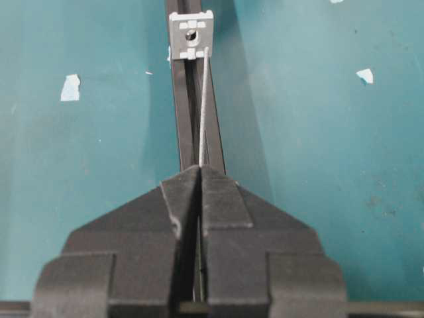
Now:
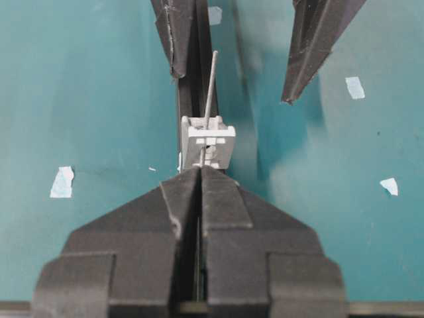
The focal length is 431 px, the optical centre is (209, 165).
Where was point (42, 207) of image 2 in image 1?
[54, 108]
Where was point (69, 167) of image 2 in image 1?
[75, 75]
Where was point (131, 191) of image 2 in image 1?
[131, 92]
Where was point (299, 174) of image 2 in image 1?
[282, 70]
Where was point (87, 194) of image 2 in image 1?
[92, 96]
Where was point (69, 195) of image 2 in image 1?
[77, 98]
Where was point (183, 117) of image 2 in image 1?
[170, 14]
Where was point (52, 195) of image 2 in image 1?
[62, 99]
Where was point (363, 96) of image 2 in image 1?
[342, 0]
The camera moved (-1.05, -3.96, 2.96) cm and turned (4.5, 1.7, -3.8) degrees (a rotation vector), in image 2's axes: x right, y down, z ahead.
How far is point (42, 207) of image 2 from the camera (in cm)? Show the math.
Match in image 1: (54, 108)
Lens distortion: small
With the camera's turn undone = (54, 108) rotated by (-4.5, -1.7, 3.8) degrees = (44, 131)
Shift in y = 131 - 207 = -76 px
Pixels from centre = 131 - 165 = -34 px
Depth = (focal length * move down - pixels from centre * move ahead) / shift = (431 * (-3.96) - (-34) * 2.96) / (-76) = (-1706.76 - (-100.64)) / (-76) = -1606.12 / (-76) = 21.1 cm
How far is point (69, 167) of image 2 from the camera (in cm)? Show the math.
Match in image 1: (75, 75)
Lens distortion: small
With the camera's turn undone = (75, 75) rotated by (-4.5, -1.7, 3.8) degrees = (68, 100)
Shift in y = 100 - 167 = -67 px
Pixels from centre = 100 - 165 = -65 px
Depth = (focal length * move down - pixels from centre * move ahead) / shift = (431 * (-3.96) - (-65) * 2.96) / (-67) = (-1706.76 - (-192.4)) / (-67) = -1514.36 / (-67) = 22.6 cm
